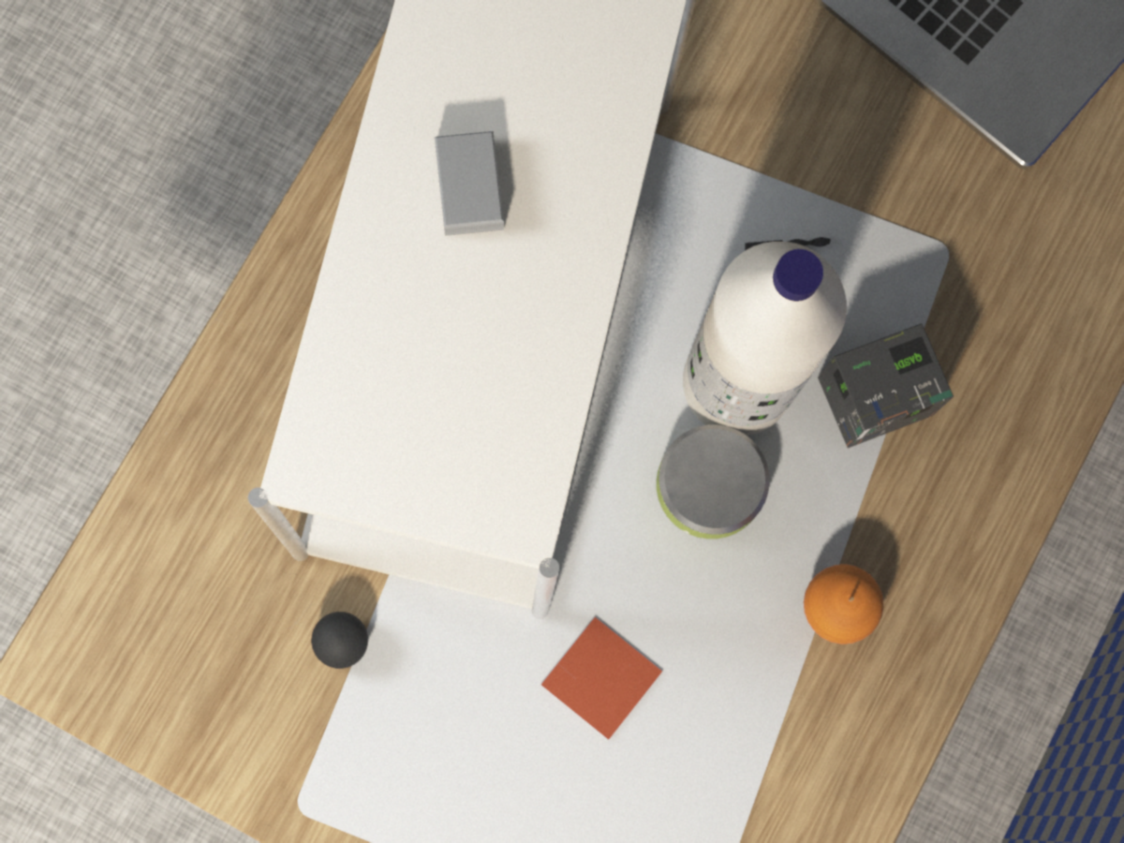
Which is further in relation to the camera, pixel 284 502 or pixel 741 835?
pixel 741 835

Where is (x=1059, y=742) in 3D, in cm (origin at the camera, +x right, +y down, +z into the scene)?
(54.8, 35.3, 208.0)

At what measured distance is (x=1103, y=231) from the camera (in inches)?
60.14

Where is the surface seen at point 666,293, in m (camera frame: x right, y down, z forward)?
(0.083, -0.102, 1.503)

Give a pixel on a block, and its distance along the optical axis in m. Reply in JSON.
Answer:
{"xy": [468, 183], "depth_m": 1.219}

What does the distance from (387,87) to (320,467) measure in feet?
0.849

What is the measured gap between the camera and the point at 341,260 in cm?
122.7

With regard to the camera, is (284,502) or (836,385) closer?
(284,502)

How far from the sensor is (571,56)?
126.0 centimetres

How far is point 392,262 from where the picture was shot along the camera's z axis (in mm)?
1228

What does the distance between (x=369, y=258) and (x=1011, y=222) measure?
0.575 m

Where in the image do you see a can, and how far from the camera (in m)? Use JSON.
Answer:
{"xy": [712, 481], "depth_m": 1.438}

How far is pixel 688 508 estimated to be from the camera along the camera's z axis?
1.434 metres

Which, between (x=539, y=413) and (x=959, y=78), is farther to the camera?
(x=959, y=78)

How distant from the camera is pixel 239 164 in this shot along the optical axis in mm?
2225

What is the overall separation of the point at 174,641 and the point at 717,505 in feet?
1.397

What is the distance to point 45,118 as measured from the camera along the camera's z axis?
2228mm

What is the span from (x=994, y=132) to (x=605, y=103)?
0.423m

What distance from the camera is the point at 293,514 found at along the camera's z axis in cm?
145.9
